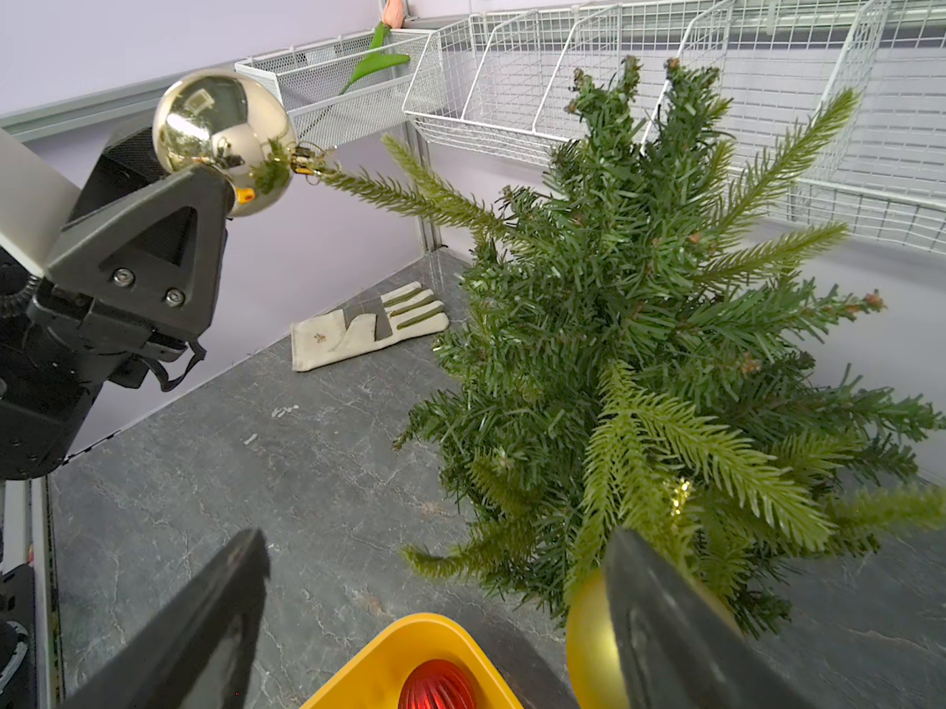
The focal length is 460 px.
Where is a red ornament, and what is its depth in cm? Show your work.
Position in the image: (435, 691)
Edge pixels: (402, 688), (471, 688)
Size in the image = 471 - 402 = 69 px
Actual size ~ 5.0 cm
Distance = focal length * actual size / size in the image = 460 * 5.0 / 69 = 33.3 cm
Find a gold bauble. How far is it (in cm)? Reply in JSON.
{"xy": [593, 645], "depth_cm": 14.8}
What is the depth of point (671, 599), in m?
0.074
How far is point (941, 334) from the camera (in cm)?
40.3
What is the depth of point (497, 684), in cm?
31.2
